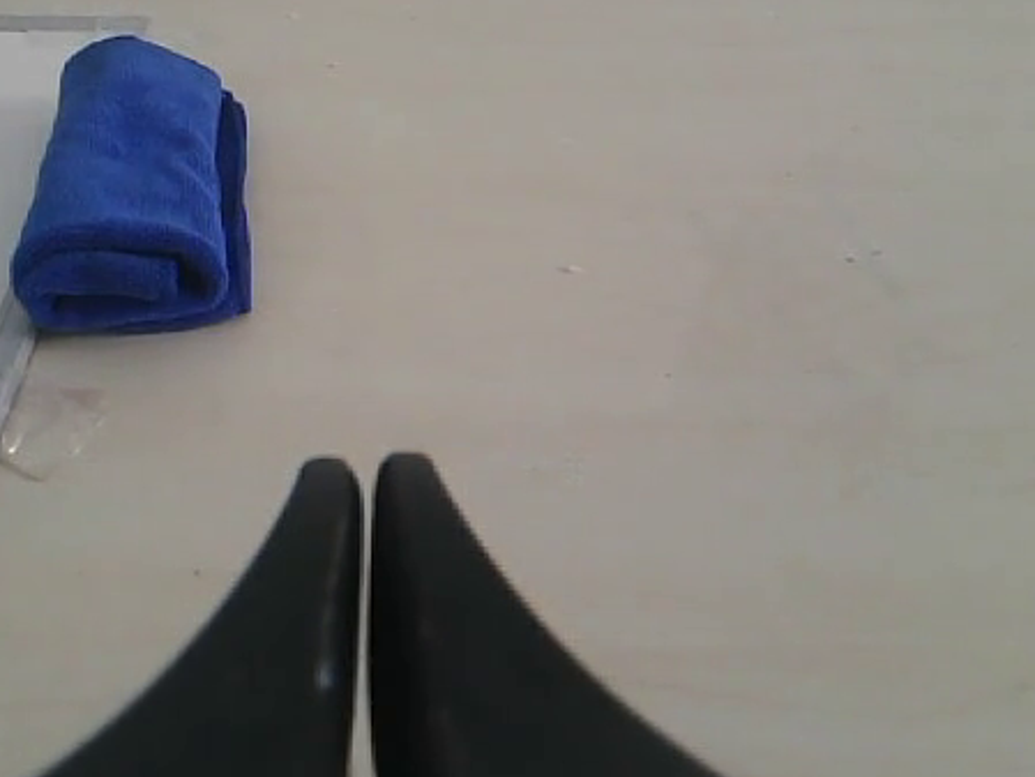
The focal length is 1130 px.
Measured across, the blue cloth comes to eight centimetres.
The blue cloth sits thirty-seven centimetres from the camera.
